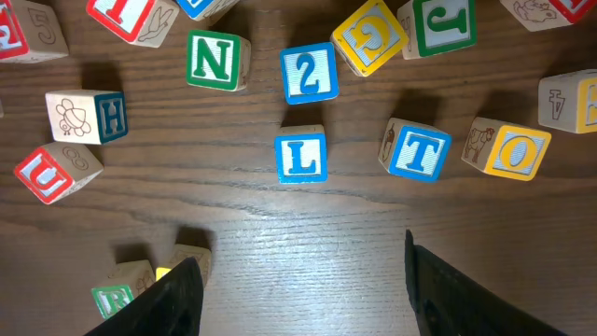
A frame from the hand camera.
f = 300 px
Query: How far are the yellow block seen at 519,140 and the blue-lettered cube seen at 310,74 from each other (cm)?
Result: 12.4 cm.
Query: Tell me the width of the yellow block seen at 519,140 in the real world. Report lengths in cm.
Result: 2.9 cm.
Query: gripper aperture needed for the blue block seen at 422,149 (cm)?
Result: 3.0 cm.
Query: The blue-lettered cube seen at 310,74 less wide than 7 cm?
Result: Yes.
